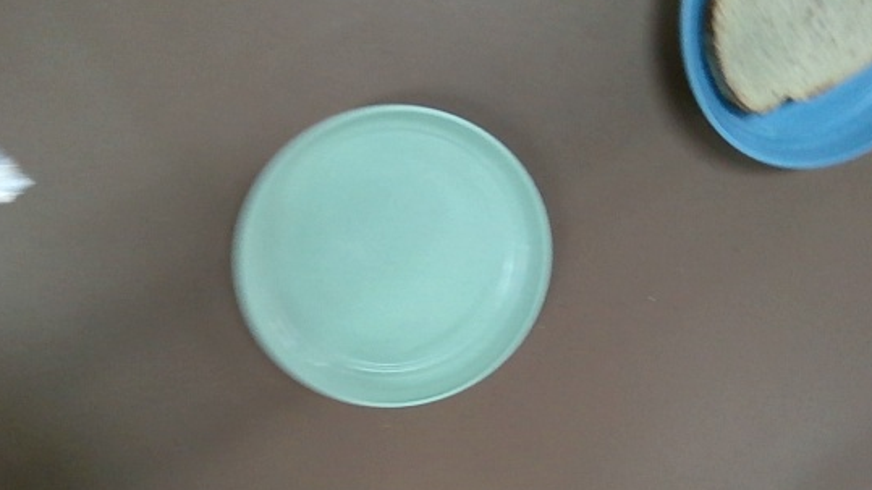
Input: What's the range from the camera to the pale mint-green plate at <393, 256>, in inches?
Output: 16 inches
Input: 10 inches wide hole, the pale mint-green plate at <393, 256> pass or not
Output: yes
